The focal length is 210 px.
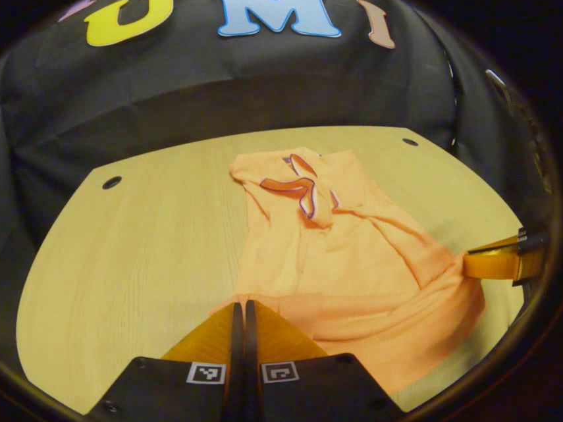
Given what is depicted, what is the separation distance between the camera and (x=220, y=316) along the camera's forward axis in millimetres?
116

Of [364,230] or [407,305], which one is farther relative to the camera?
[364,230]

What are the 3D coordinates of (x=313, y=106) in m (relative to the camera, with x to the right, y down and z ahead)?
(0.113, -0.368, 0.580)

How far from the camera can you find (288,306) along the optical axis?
0.608ft

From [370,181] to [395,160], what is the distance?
0.180 meters

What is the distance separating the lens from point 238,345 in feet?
0.282

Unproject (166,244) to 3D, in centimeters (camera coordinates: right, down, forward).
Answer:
(-15.9, 5.4, 25.8)

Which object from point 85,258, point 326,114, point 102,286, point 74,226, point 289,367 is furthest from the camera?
point 326,114

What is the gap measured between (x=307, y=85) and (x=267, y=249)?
22.53 inches

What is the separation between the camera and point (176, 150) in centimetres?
50.8

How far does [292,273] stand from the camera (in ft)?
0.742

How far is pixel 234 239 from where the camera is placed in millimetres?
270

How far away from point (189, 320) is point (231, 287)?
2.53 inches

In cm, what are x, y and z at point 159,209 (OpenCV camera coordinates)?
(-20.7, -0.5, 31.7)

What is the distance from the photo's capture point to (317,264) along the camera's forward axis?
234 millimetres

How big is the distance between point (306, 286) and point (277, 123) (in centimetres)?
54.4

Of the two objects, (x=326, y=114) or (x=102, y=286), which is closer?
(x=102, y=286)

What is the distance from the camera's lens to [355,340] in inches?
6.24

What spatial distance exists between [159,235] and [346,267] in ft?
0.862

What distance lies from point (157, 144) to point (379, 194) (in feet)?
1.964

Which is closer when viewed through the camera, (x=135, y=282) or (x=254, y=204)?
(x=135, y=282)

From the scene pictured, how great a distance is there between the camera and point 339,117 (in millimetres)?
627

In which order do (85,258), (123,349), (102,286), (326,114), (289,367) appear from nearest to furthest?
(289,367) → (123,349) → (102,286) → (85,258) → (326,114)
